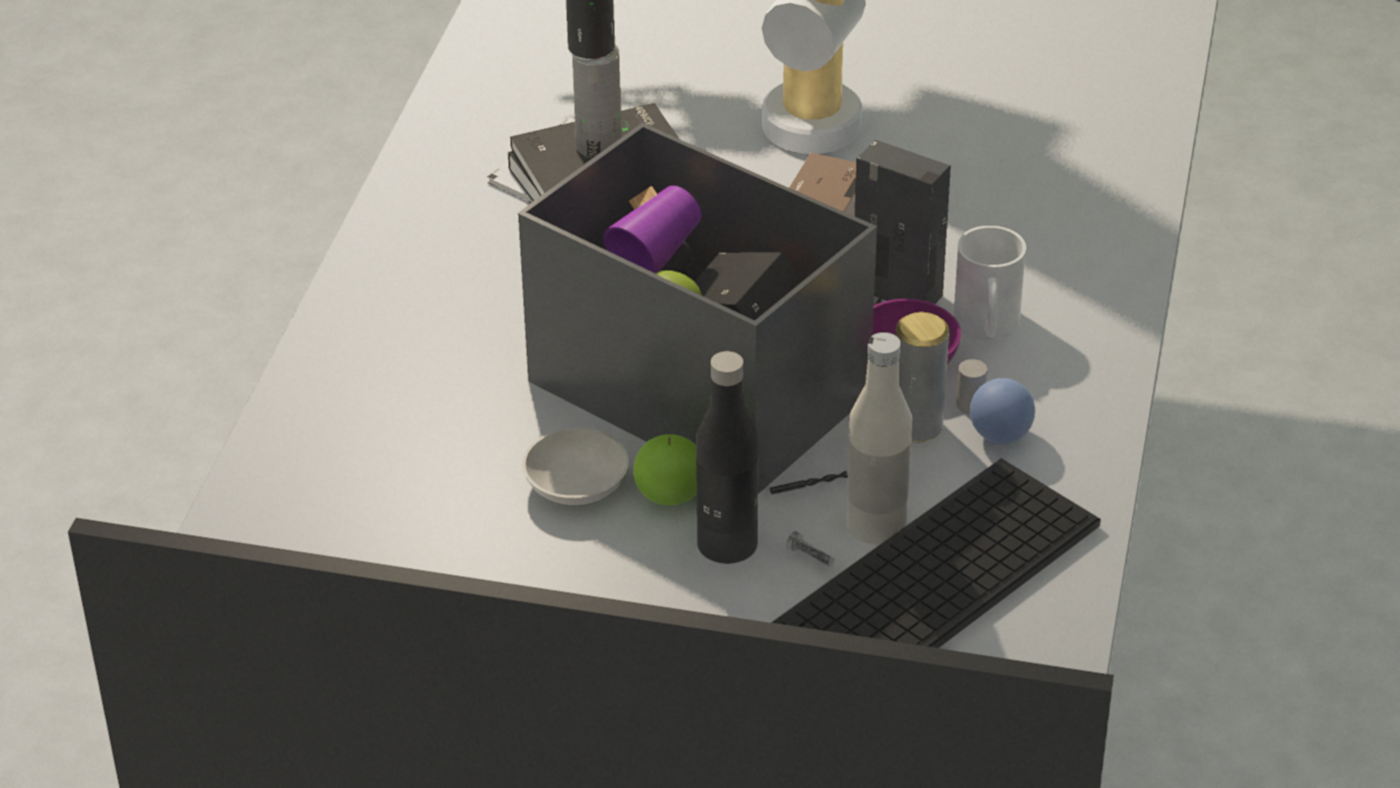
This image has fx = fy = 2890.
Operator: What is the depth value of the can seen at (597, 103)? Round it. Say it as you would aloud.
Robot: three hundred twenty-one centimetres
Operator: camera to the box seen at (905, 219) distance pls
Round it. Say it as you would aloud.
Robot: three hundred six centimetres
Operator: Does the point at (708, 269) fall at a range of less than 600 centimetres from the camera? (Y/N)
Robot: Y
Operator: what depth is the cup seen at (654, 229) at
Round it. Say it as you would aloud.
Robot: two hundred eighty-nine centimetres
